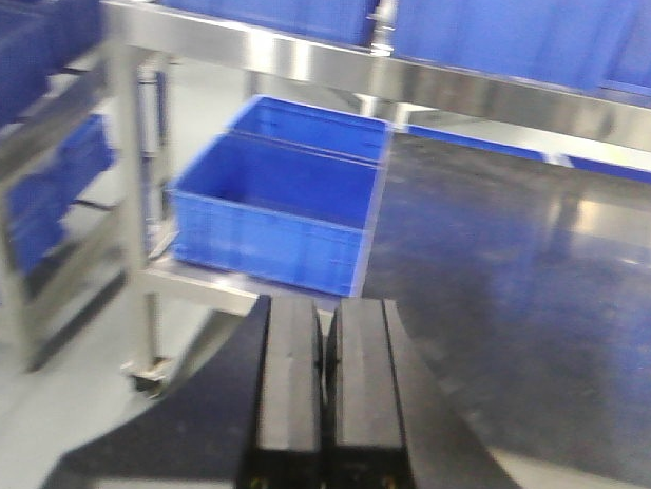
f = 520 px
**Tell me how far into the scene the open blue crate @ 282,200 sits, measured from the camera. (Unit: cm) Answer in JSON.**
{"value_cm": 134.8}

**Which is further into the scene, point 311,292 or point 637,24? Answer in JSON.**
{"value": "point 311,292"}

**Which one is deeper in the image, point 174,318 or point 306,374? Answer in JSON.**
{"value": "point 174,318"}

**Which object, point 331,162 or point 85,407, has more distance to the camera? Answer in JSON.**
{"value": "point 331,162"}

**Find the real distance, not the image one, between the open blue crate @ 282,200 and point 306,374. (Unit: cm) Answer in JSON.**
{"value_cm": 126.9}

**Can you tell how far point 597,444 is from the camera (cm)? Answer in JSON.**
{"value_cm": 34.3}

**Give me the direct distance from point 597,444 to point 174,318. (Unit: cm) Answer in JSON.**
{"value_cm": 111.5}

